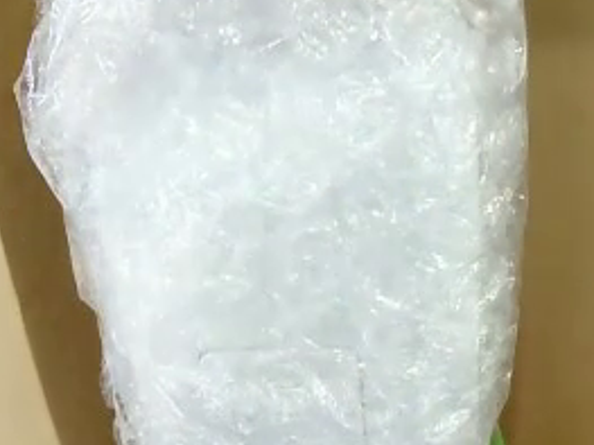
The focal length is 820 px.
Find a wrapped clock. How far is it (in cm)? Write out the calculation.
Location: (283, 265)
Opposite edges: (71, 252), (520, 252)
Apparent size = 520 − 71 = 449 px
True size ≈ 5.5 cm
Distance from the camera = focal length × true size ÷ apparent size = 820 × 5.5 ÷ 449 = 10.0 cm
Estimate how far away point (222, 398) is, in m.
0.101
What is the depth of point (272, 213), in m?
0.090
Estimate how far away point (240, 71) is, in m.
0.084
